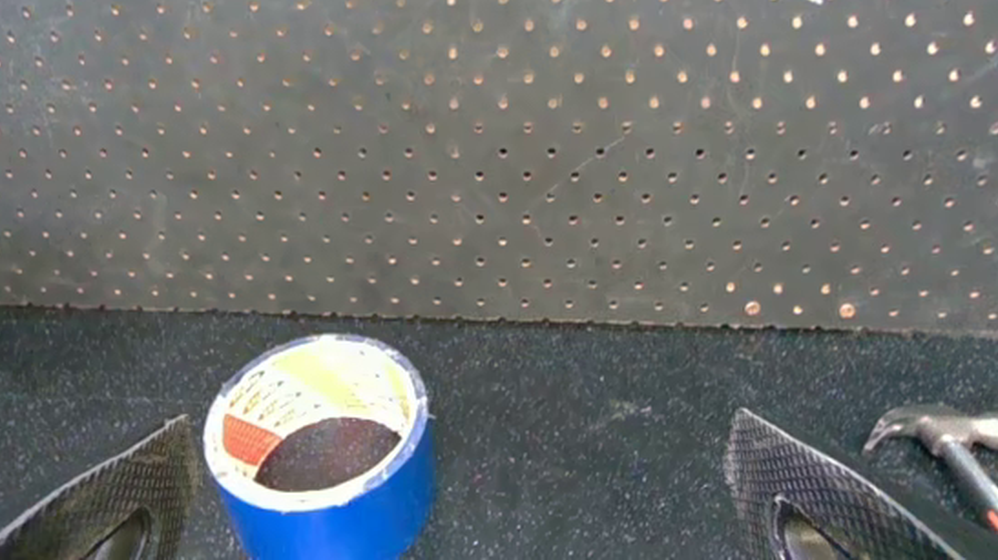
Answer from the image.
Question: Relative to the hammer located at (946, 429), is the blue tape roll located at (358, 520) up or down in the image? Return JSON.
Answer: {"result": "down"}

Question: As seen from the wrist camera, should the blue tape roll located at (358, 520) be pushed left or right so that it lines up with the gripper? Return JSON.
Answer: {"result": "right"}

Question: On the screen, which way vertically is the hammer located at (946, 429) from the pegboard located at (644, 114)? Up or down? Return JSON.
Answer: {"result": "down"}

Question: Left or right: which way does the pegboard located at (644, 114) travel to reach the blue tape roll located at (358, 520) in this shot? Return JSON.
Answer: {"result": "left"}

